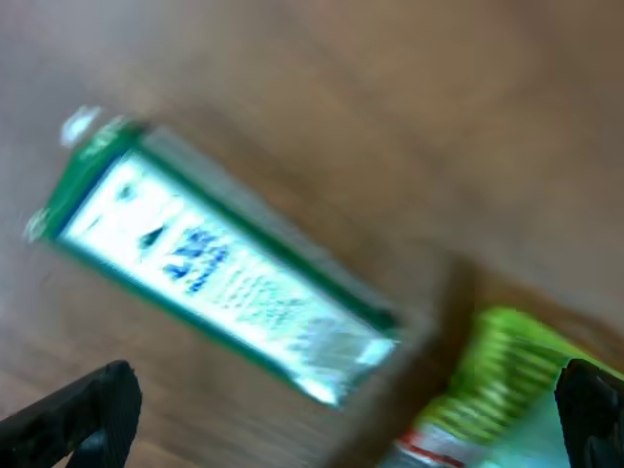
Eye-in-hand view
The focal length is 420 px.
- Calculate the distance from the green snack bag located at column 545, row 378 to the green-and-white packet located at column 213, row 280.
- About 11.4 cm.
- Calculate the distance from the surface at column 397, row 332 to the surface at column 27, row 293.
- About 11.8 cm.
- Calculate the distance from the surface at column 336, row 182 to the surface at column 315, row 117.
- About 2.1 cm.
